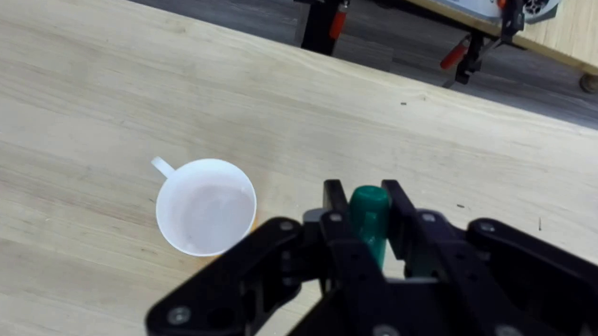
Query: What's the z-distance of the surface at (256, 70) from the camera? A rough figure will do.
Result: 386 mm
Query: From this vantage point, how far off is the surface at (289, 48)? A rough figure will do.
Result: 398 mm
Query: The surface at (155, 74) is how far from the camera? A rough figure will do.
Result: 373 mm
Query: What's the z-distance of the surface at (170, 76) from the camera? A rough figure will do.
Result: 374 mm
